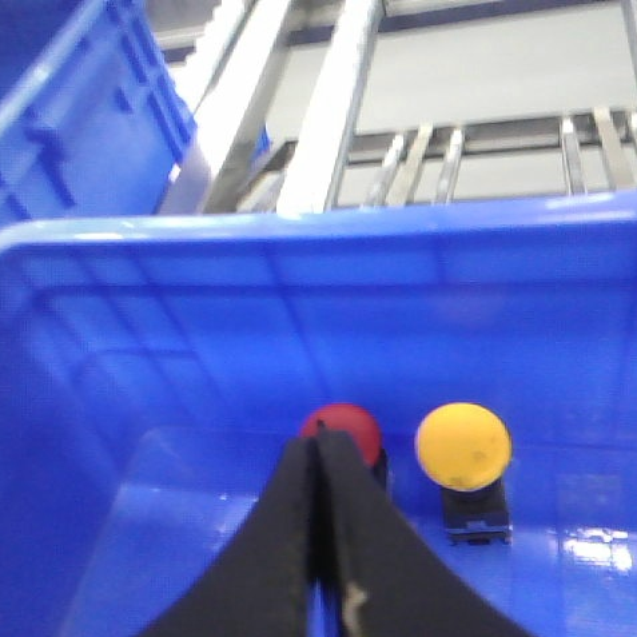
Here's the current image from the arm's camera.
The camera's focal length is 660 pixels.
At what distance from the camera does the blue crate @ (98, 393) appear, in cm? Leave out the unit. 37.2
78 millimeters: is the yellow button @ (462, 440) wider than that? No.
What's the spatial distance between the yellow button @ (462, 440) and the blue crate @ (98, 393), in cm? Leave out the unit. 20.5
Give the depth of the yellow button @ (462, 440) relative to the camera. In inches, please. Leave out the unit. 11.0
